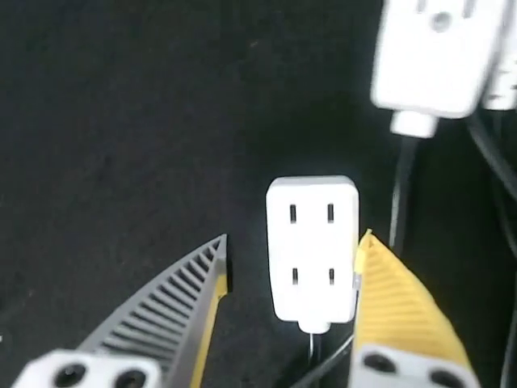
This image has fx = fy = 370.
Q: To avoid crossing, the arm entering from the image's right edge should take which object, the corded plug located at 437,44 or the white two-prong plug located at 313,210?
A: The corded plug.
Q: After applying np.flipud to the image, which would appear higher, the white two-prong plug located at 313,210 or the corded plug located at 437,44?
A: The white two-prong plug.
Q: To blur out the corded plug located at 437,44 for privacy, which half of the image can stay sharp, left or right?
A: Left.
